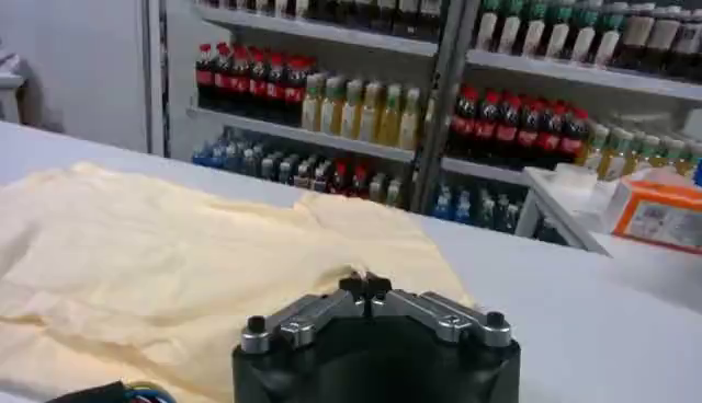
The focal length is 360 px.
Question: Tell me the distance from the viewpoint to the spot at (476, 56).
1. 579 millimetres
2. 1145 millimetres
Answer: 2.

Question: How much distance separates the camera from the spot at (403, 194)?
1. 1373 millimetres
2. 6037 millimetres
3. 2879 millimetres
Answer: 1.

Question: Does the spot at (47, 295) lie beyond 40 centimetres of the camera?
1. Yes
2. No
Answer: 2.

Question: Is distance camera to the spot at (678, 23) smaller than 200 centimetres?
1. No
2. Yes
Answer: 2.

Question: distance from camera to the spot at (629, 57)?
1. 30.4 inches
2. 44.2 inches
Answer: 2.

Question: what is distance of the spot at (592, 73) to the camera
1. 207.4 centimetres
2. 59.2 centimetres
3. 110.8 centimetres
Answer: 3.

